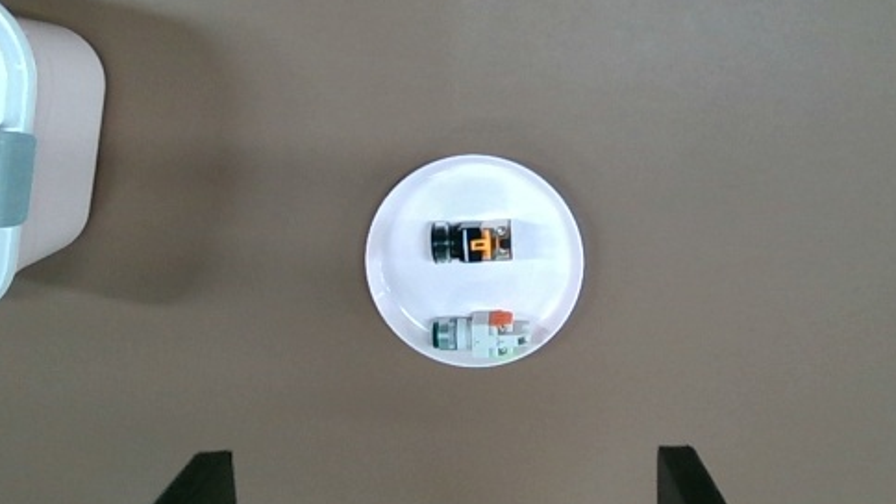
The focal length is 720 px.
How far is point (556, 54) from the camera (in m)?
0.593
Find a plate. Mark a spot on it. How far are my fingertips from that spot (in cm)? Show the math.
Where the fingertips would meet: at (445, 462), depth ≈ 16.4 cm
Plate: at (395, 280), depth ≈ 62.0 cm
Ahead = object depth - fingertip depth = 62.0 - 16.4 = 45.6 cm
Right of the fingertips ≈ -7.4 cm
Down from the fingertips ≈ 0.9 cm
Total distance = sqrt(ahead^2 + right^2 + down^2) = sqrt(45.6^2 + (-7.4)^2 + 0.9^2) = 46.2 cm
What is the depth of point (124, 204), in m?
0.632
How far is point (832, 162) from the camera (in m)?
0.596
